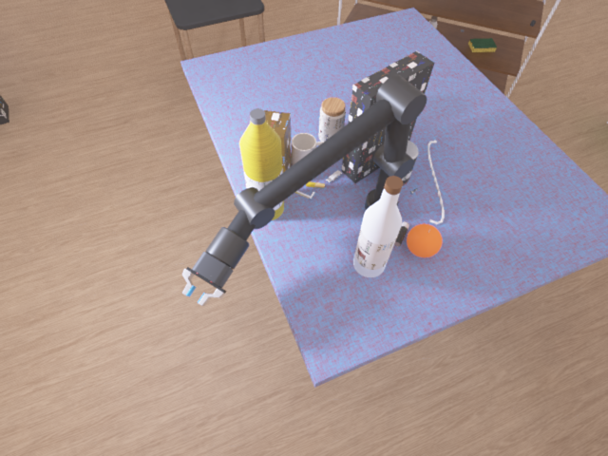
estimated 3D distance, the spot at pixel column 253, row 435 to the bottle @ column 379, row 231 - 3 feet
the jar @ column 332, row 117 range from camera - 4 feet
real distance the jar @ column 332, row 117 to the spot at pixel column 143, row 427 - 4 feet
the bottle @ column 379, row 231/the spot at pixel column 303, row 365 closer to camera - the bottle @ column 379, row 231
true distance the spot at pixel column 180, row 270 to the spot at pixel column 442, row 215 - 4 feet
front-most of the spot at pixel column 253, row 435, the spot at pixel column 369, row 202 - the spot at pixel column 369, row 202
